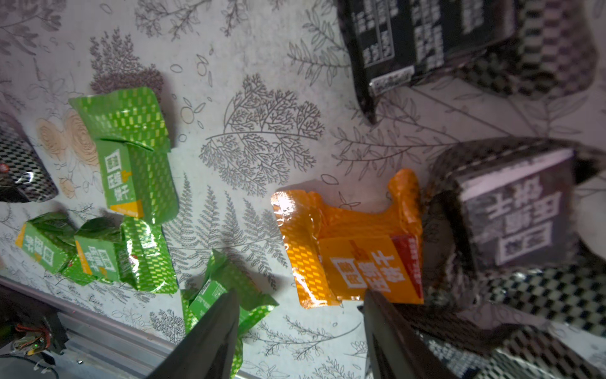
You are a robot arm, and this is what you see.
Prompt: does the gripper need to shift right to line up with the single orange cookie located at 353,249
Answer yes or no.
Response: Yes

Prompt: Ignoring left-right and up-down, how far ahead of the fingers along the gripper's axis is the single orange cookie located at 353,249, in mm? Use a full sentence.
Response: Measured along the approach axis, the fingertips are short of the single orange cookie located at 353,249 by 10 millimeters.

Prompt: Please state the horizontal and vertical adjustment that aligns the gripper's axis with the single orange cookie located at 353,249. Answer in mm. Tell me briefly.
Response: It's 24 millimeters to the right and 23 millimeters up.

